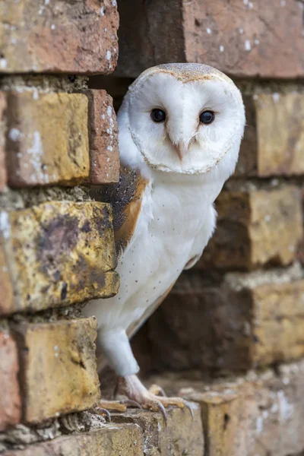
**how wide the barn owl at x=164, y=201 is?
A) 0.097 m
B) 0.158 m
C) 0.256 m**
A)

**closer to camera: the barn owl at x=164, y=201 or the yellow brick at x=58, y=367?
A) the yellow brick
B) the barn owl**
A)

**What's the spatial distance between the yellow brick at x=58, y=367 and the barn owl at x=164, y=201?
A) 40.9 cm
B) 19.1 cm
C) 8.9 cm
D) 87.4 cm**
B)

